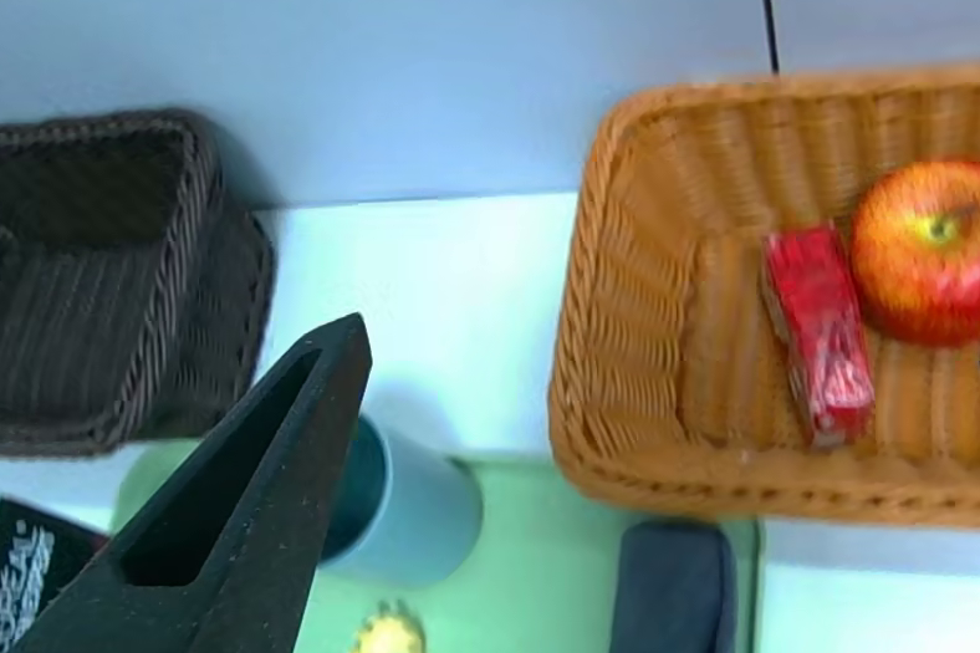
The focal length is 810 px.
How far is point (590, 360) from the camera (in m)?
0.352
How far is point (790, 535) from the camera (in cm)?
38.5
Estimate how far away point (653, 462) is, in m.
0.331
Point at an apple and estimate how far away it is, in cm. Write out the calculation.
Pixel: (948, 235)
Edges: (948, 161), (948, 346)
Apparent size = 346 - 161 = 185 px
Physical size: about 7.7 cm
Distance from the camera = focal length * physical size / apparent size = 810 * 7.7 / 185 = 33.7 cm
